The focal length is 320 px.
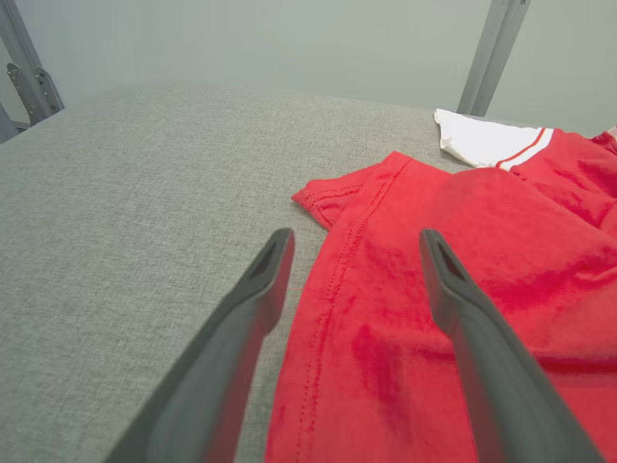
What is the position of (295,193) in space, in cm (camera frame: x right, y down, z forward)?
(-0.8, -2.8, 22.6)

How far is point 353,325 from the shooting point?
153 mm

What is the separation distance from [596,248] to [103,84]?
3.109 feet

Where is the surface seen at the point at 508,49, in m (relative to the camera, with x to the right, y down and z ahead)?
(0.389, -0.356, 0.544)

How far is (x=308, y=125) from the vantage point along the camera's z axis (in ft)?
1.00

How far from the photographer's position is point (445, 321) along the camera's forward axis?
7.8cm

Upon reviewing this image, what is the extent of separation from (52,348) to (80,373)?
21mm

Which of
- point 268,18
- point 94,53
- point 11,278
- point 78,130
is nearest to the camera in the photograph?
point 11,278

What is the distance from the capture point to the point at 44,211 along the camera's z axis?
0.715 feet

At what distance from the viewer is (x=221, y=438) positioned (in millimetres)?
63

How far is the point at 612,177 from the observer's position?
0.732ft

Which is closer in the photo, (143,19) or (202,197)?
(202,197)

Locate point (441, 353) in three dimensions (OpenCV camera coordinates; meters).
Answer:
(0.059, 0.054, 0.134)

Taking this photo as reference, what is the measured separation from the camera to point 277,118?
31.4 centimetres

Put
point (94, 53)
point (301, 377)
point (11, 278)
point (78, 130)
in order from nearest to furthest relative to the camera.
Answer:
point (301, 377) → point (11, 278) → point (78, 130) → point (94, 53)

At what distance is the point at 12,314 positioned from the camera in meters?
0.17

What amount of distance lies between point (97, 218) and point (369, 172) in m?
0.18

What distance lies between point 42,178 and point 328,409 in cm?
26.0

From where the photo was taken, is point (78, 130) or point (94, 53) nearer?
point (78, 130)

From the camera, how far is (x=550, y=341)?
0.12 m

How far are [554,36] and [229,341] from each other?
0.76m

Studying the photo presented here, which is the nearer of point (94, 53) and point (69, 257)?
point (69, 257)

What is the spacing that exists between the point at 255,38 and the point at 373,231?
1.993 feet
